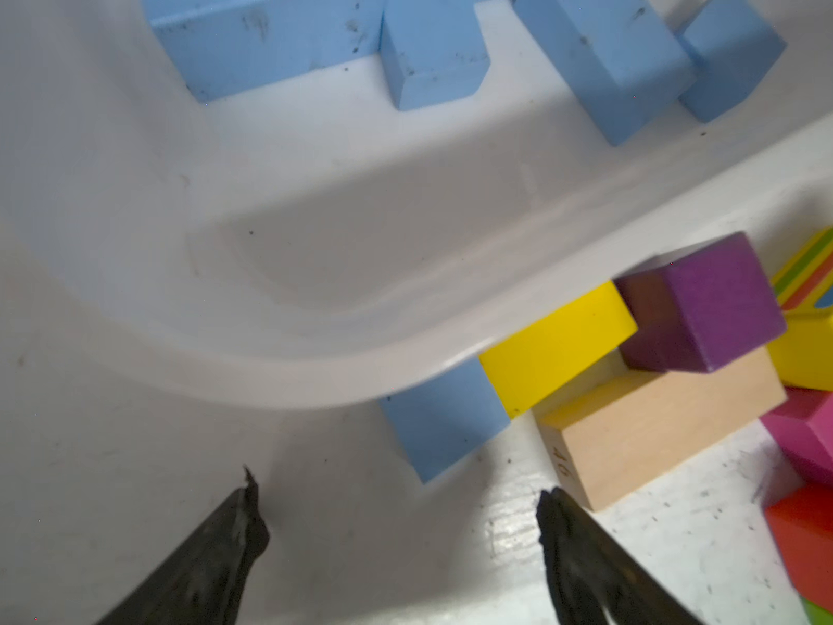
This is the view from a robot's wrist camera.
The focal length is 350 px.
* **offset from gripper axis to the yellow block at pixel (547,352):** 46 mm to the right, then 29 mm up
